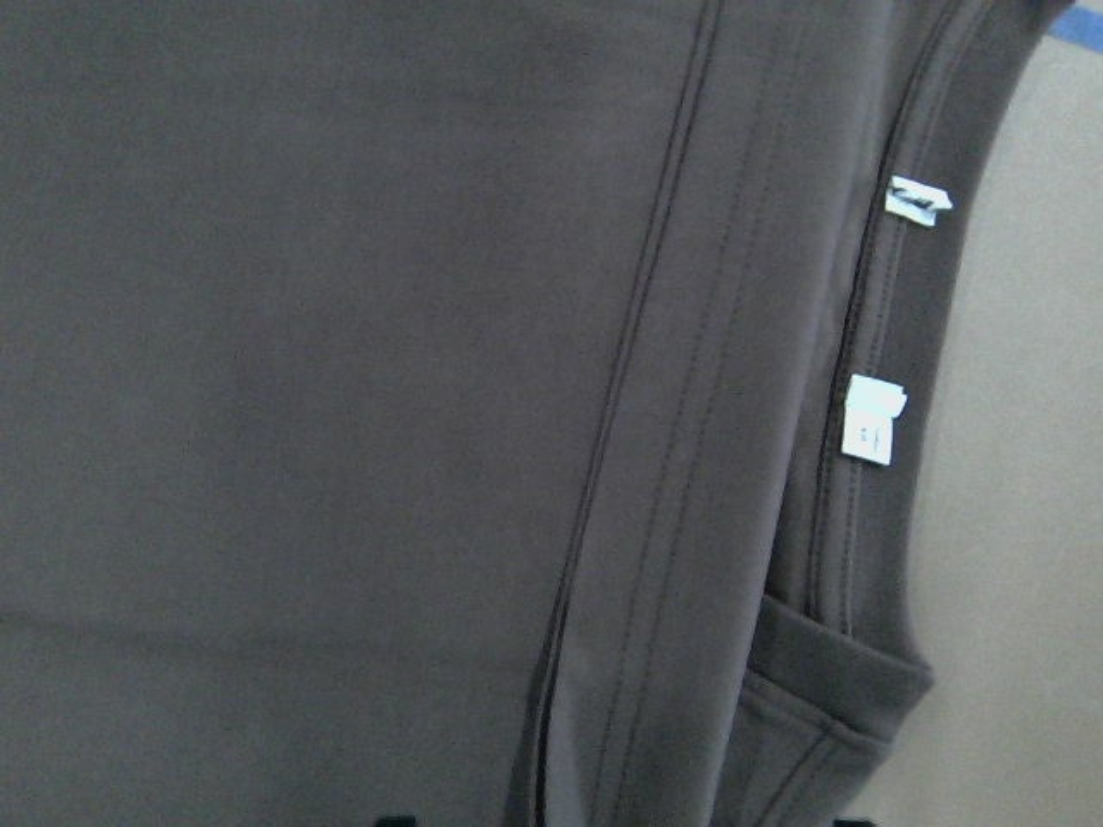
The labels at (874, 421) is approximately 1.2 cm in width.
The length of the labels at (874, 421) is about 1.9 cm.
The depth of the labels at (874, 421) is 18.3 cm.
